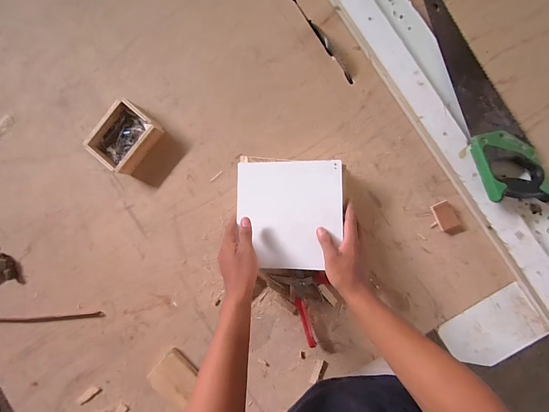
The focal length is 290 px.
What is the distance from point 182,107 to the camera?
62.3 cm

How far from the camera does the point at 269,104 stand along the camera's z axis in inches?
23.82

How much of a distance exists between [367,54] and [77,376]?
3.015 ft

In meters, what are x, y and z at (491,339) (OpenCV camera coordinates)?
(0.423, 0.259, 0.529)

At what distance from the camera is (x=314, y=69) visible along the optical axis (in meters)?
0.588

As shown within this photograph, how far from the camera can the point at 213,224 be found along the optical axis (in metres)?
0.616

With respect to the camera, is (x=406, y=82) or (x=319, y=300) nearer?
(x=406, y=82)

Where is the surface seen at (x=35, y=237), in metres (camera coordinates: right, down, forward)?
(-0.526, 0.070, 0.673)

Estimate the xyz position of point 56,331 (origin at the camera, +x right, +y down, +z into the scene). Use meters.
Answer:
(-0.492, 0.285, 0.682)

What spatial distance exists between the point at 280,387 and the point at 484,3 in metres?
0.882

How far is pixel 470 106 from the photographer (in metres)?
0.523

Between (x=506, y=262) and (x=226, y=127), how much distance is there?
24.33 inches

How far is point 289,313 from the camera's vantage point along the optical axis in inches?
23.28

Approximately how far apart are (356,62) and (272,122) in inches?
8.18

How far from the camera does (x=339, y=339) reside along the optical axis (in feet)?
1.910

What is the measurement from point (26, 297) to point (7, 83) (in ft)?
1.535

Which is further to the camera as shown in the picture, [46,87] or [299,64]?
[46,87]

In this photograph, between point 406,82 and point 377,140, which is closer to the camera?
point 406,82

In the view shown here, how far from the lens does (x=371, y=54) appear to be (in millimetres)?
556

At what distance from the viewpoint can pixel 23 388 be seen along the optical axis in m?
0.673

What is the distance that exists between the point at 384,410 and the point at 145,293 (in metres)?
0.511
